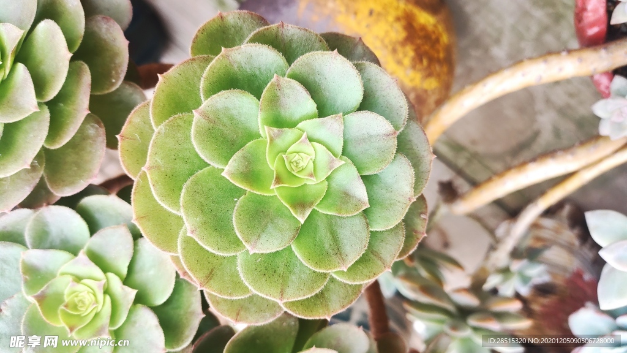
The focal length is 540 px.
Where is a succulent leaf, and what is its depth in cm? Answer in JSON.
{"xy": [172, 160], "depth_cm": 19.1}
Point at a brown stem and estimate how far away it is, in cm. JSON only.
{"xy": [376, 311], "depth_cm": 26.4}
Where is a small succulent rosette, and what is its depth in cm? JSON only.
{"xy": [277, 167], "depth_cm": 18.9}
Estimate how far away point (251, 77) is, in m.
0.20
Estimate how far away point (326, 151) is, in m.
0.19
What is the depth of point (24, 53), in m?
0.21
